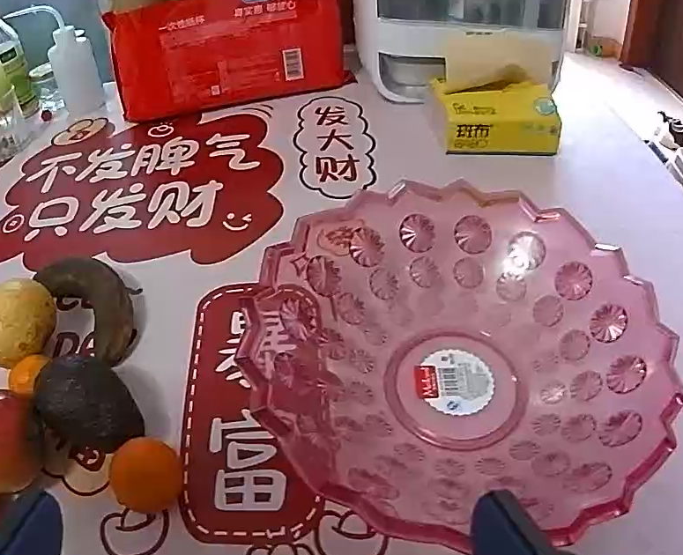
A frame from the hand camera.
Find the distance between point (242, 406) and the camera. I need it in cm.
about 34.6 cm
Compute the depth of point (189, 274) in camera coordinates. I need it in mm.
about 437 mm
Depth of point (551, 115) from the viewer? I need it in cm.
about 53.6 cm
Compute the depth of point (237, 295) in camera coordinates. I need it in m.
about 0.418 m
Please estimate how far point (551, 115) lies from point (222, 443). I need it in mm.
about 466 mm
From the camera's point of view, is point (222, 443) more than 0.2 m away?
yes
